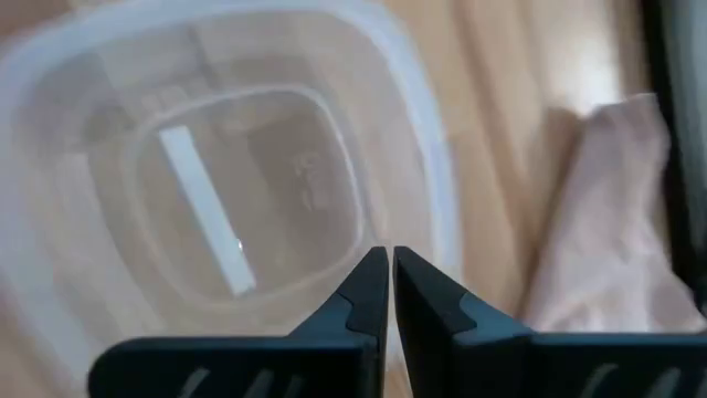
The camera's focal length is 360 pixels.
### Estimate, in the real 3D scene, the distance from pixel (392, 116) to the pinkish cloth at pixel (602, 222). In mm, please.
187

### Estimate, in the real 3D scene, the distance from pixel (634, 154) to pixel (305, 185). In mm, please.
240

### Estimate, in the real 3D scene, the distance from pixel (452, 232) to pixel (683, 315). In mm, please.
284

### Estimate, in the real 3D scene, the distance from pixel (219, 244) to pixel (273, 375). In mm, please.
162

